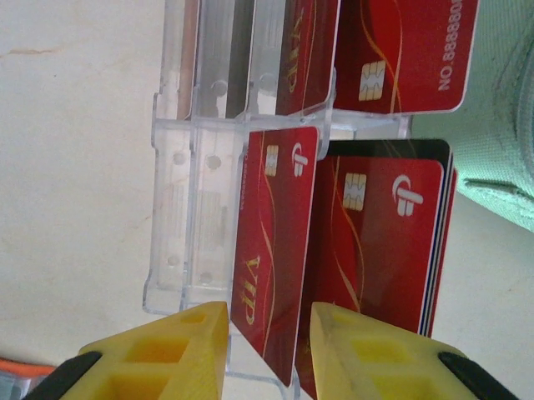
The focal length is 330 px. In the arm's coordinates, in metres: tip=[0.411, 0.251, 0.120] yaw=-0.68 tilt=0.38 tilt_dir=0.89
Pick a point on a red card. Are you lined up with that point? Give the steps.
Red card: at (275, 251)
Going straight down, the gripper lands at: (270, 308)
Gap right in the image ≈ 0.001 m
Gap up in the image ≈ 0.018 m
Image right, in the arm's axes = (cos(yaw), sin(yaw)) = (cos(-0.68), sin(-0.68)) = (0.778, -0.629)
Image up, in the arm's axes = (-sin(yaw), cos(yaw)) = (0.629, 0.778)
Move = gap right × image right + gap up × image up = 0.001 × (0.778, -0.629) + 0.018 × (0.629, 0.778) = (0.012, 0.013) m
Target = tip + move = (0.411, 0.251) + (0.012, 0.013) = (0.423, 0.264) m
Distance to move = √(0.012² + 0.013²) = 0.018 m
Lined up (within 0.02 m)? 0.018 < 0.02, so yes
